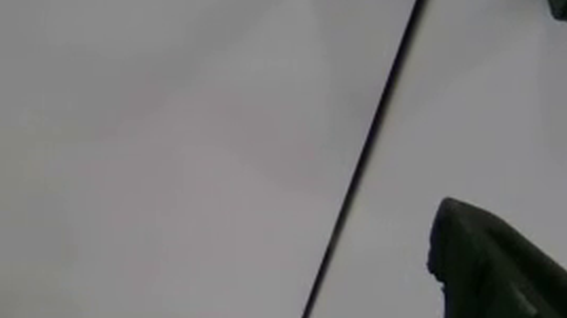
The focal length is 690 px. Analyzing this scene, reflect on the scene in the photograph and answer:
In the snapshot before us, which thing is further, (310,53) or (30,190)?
(30,190)

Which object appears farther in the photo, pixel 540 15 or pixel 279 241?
pixel 279 241

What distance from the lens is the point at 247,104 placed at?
300 millimetres

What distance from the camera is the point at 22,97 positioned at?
0.313 meters

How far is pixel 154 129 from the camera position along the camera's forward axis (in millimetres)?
317

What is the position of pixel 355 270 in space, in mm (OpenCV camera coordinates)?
(35, 58, 370)

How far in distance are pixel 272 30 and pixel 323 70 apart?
0.086 feet

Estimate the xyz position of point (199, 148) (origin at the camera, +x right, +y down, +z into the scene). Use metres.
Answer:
(-0.040, -0.005, 0.321)

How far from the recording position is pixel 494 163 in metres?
0.308

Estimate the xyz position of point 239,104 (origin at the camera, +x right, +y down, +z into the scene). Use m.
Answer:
(-0.020, -0.023, 0.301)

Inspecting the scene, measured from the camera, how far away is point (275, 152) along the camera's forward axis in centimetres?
31.8

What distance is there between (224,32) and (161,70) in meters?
0.034

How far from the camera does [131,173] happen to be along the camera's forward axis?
0.339 metres

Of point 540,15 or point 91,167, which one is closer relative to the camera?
point 540,15

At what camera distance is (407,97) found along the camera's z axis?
0.290 m

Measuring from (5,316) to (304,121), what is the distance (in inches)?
11.74

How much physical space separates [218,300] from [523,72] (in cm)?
21.1

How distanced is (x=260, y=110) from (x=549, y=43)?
10.6 cm

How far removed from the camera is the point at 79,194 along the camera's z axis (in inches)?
14.01

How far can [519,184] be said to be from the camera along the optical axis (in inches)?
12.41

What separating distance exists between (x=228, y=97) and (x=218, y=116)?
0.46 inches
